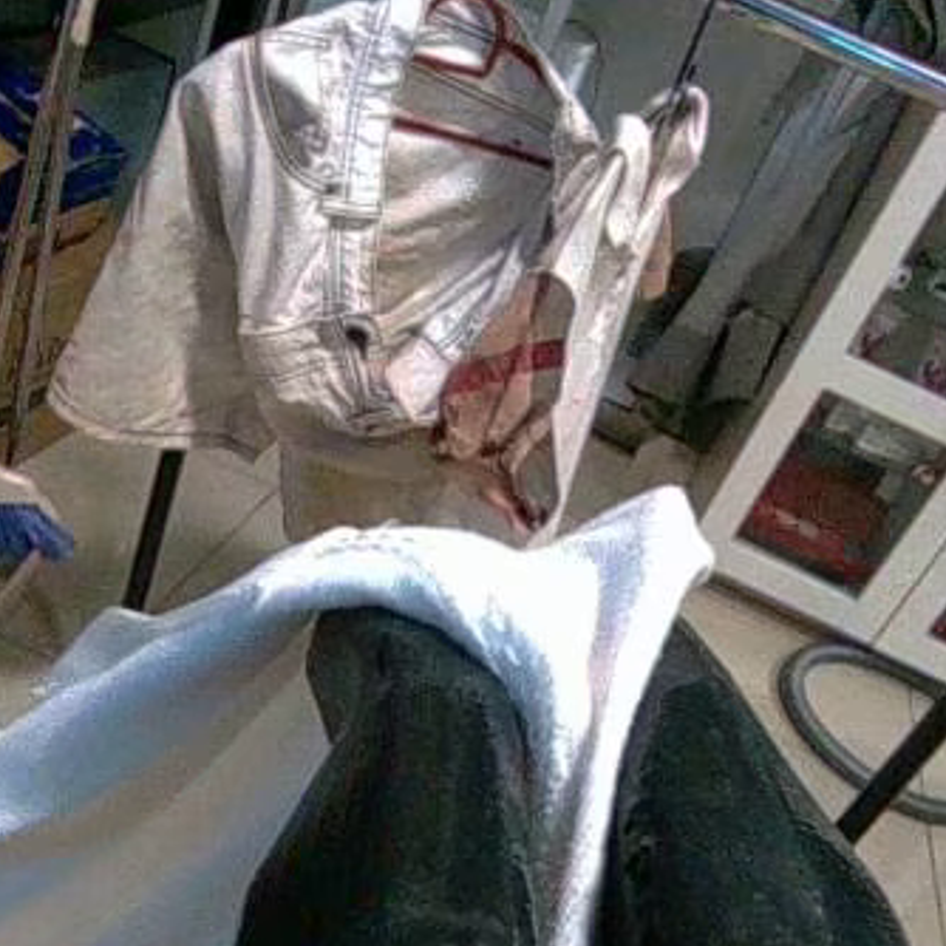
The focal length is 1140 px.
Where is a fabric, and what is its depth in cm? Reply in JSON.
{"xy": [312, 259], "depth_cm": 83.5}
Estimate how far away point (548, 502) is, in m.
0.812
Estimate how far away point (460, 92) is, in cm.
85.5
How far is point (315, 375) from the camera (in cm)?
85.4
